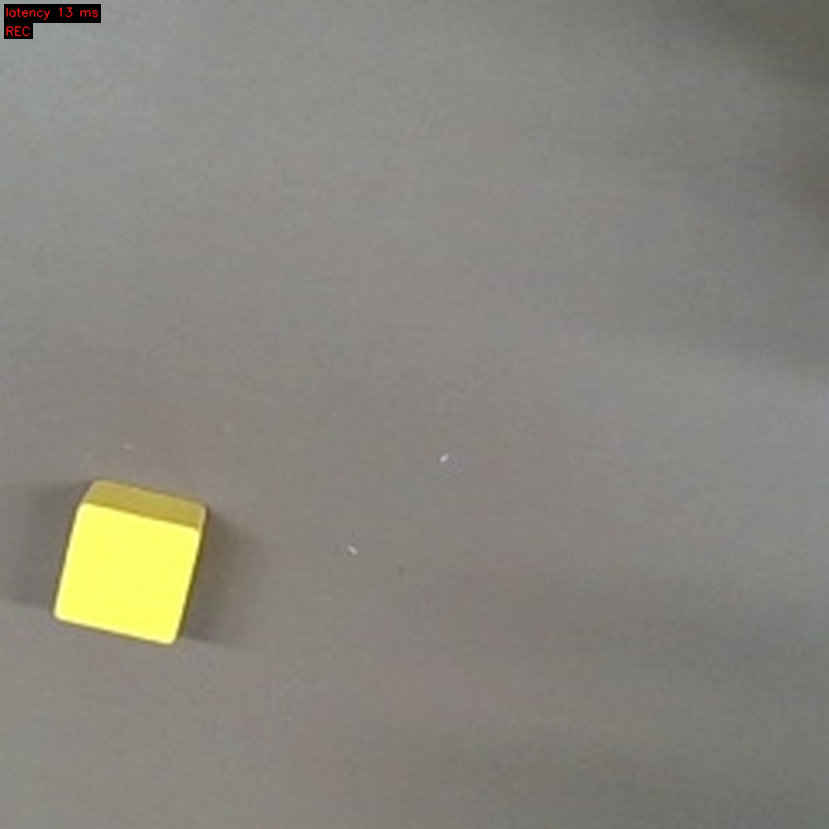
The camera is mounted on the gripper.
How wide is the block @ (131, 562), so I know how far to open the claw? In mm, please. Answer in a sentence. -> A gripper closing on the block @ (131, 562) needs an opening of about 51 mm.
